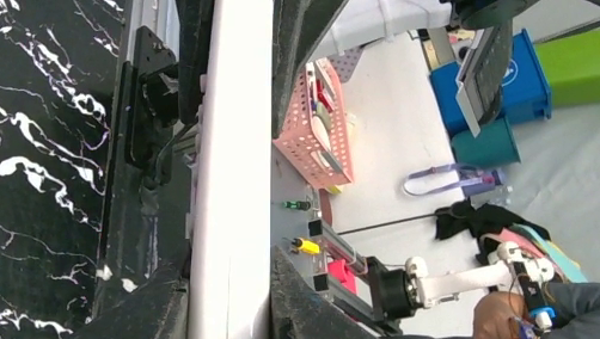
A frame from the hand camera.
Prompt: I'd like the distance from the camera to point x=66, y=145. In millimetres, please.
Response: 451

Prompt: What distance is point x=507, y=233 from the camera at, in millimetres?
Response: 2320

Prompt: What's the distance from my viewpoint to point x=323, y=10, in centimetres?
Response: 19.1

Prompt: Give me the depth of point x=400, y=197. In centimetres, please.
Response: 260.3

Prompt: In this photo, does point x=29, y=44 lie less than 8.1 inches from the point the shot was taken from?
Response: No

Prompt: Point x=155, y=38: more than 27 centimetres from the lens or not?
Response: Yes

